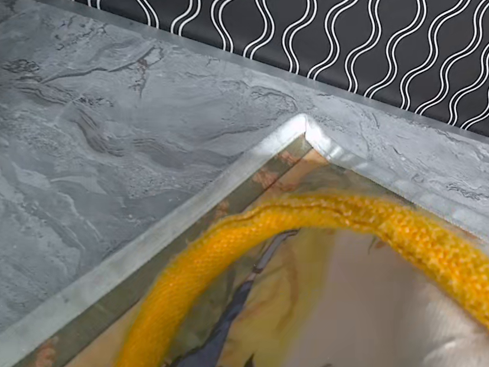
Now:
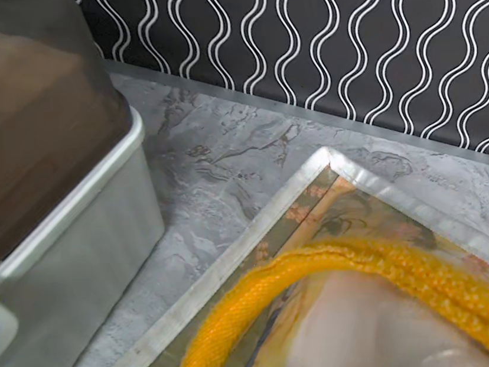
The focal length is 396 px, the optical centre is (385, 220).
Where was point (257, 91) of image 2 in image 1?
[107, 5]
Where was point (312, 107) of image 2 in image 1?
[180, 32]
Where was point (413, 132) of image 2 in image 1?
[299, 71]
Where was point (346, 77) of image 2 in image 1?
out of view
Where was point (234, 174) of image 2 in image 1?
[74, 98]
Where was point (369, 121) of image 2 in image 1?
[249, 54]
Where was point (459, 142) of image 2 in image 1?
[348, 86]
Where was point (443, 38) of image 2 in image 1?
out of view
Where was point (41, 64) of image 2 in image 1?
out of view
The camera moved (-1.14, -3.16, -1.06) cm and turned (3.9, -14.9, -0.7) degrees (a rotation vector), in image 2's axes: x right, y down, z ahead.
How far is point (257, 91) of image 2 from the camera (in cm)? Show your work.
Same point in image 1: (107, 5)
Lens distortion: small, but non-square pixels can throw off triangulation
Depth ≈ 52.0 cm
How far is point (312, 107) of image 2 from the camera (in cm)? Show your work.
Same point in image 1: (180, 32)
Lens distortion: small, but non-square pixels can throw off triangulation
Depth ≈ 53.1 cm
